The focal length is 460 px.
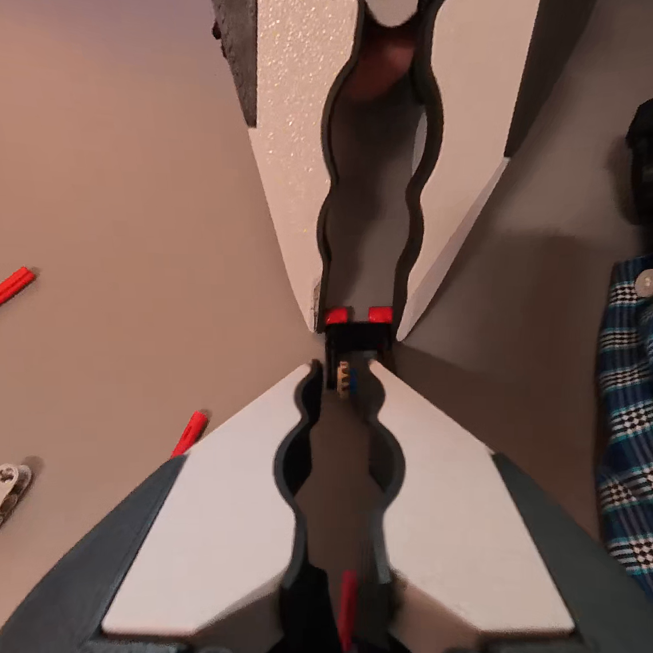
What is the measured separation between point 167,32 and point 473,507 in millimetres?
231

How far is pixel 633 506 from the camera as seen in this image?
132mm

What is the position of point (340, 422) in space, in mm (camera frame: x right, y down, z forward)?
(5, 37, 160)

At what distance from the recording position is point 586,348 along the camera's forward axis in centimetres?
17.4

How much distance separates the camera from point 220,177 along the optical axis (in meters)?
0.198

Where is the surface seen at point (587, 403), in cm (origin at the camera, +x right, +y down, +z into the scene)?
(9.7, 3.1, 16.6)

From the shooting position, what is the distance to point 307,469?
10.6 centimetres

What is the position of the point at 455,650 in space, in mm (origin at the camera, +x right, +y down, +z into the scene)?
(17, 42, 51)

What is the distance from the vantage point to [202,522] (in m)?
0.074

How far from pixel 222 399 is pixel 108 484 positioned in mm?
47

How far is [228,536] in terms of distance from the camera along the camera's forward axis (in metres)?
0.071

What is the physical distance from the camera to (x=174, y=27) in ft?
0.742

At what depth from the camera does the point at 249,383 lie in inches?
6.50

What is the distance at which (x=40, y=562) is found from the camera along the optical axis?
13.9cm
